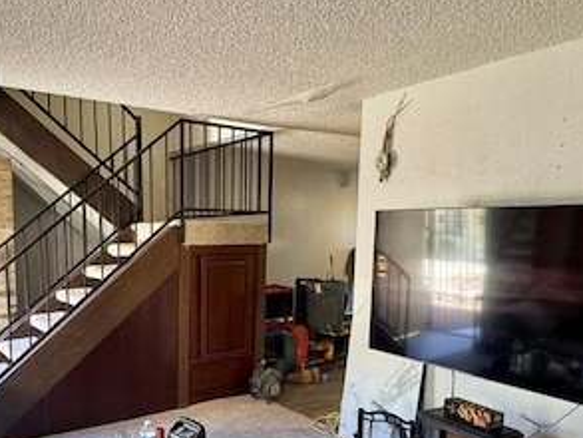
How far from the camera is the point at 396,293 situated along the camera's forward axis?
10.3 ft

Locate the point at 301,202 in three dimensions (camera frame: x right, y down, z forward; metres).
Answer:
(0.05, -0.16, 7.08)

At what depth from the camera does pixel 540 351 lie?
254cm

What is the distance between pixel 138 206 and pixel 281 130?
4.85 ft

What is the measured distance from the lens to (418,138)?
11.4ft

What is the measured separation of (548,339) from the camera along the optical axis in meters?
2.52

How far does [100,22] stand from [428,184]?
6.81 feet

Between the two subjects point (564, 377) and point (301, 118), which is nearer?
point (564, 377)

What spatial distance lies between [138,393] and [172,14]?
2.75 meters

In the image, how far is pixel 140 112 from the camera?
5.79 meters

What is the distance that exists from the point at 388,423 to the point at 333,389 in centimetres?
205

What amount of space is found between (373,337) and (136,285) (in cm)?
176

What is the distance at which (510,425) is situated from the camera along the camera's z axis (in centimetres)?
289

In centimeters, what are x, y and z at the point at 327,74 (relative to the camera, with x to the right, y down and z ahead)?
(16, -78, 321)

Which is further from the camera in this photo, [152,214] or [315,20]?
[152,214]

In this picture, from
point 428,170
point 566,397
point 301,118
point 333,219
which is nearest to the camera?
point 566,397

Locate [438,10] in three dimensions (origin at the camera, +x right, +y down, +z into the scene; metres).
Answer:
(0.56, -0.81, 2.44)

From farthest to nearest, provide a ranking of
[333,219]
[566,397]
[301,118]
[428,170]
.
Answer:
[333,219]
[301,118]
[428,170]
[566,397]

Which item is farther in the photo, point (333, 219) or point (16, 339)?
point (333, 219)

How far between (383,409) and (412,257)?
1044 mm

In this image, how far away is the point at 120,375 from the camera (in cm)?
367

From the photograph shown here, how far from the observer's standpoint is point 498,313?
2696 mm

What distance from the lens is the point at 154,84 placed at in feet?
10.9
